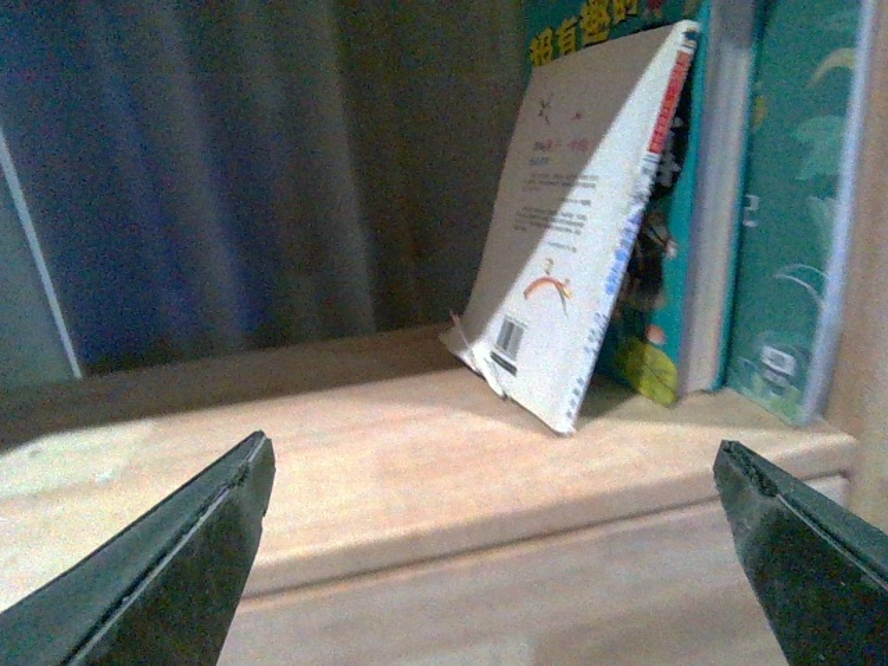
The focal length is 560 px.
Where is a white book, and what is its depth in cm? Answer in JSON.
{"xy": [576, 236], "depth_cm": 29.7}
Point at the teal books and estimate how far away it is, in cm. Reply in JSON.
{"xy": [777, 208], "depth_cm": 27.0}
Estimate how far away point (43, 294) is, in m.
0.54
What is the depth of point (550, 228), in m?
0.32
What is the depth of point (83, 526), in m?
0.26
